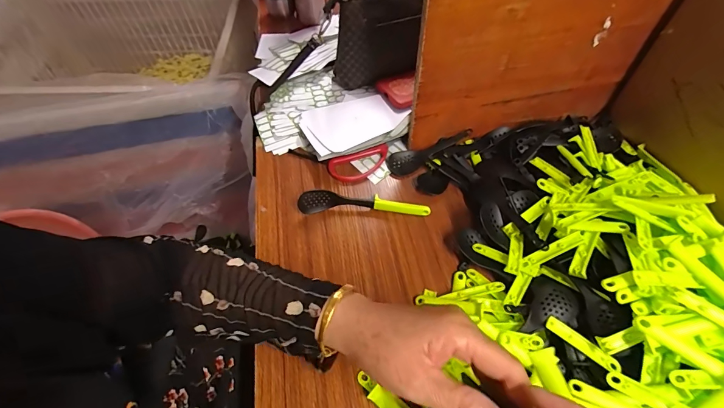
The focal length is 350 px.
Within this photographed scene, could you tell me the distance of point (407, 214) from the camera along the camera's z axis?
476 mm

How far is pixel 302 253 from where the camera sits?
44.5 cm

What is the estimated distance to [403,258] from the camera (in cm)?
44.5

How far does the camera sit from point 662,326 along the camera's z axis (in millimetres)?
320

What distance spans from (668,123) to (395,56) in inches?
15.53

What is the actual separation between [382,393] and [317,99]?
457mm

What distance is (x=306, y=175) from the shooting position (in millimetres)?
518

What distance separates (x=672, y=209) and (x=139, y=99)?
1.13 m

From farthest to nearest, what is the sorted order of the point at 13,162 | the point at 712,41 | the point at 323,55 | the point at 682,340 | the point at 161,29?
the point at 161,29 > the point at 13,162 > the point at 323,55 > the point at 712,41 > the point at 682,340

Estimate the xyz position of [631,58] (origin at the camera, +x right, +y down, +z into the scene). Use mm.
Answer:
(373, -201, 478)

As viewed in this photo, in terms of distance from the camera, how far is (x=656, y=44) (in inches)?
17.80

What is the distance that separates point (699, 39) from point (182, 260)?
626mm

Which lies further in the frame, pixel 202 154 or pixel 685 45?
pixel 202 154

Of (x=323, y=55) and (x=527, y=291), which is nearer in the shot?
(x=527, y=291)

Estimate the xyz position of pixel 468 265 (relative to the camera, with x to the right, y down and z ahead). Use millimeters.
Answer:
(132, 76, 431)

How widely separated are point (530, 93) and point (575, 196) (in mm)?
165

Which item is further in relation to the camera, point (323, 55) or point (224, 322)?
point (323, 55)

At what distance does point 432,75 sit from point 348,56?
0.586 feet

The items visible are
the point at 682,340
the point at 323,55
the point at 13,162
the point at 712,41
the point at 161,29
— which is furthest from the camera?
the point at 161,29

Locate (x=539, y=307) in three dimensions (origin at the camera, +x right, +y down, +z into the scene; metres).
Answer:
(0.187, 0.108, 0.364)

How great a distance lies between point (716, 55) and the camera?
1.288ft

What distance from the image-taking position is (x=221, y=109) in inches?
38.81

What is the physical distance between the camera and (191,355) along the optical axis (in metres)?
0.45
